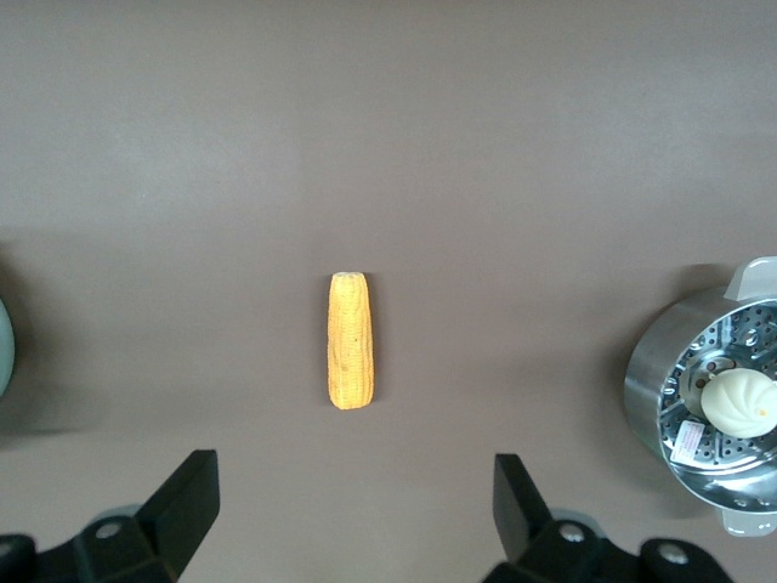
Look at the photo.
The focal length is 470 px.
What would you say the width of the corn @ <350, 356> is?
5.1cm
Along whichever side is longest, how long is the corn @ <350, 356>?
15.3cm
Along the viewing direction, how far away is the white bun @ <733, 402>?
52.0cm
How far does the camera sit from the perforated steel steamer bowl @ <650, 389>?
49.8cm
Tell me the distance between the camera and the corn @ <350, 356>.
51.2cm
